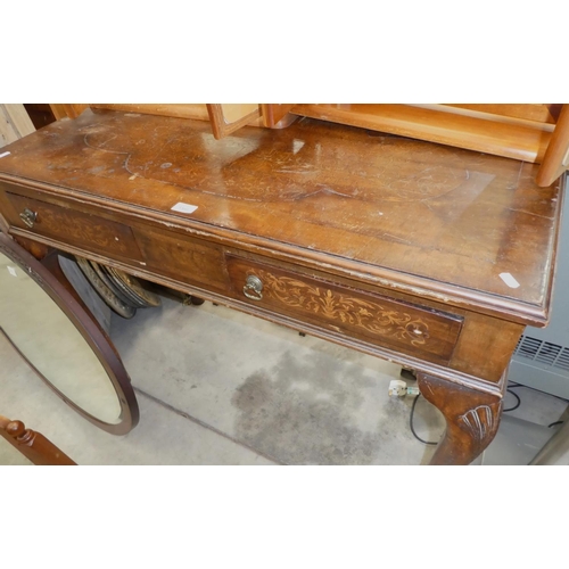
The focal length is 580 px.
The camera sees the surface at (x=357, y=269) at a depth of 88.8 centimeters.
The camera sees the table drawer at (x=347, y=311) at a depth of 96.5 centimeters.
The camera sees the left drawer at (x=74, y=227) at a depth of 120.6 centimeters.
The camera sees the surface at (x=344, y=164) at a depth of 109.8 centimeters.
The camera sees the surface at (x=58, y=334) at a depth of 158.9 centimeters.
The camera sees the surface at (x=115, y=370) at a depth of 138.4 centimeters.
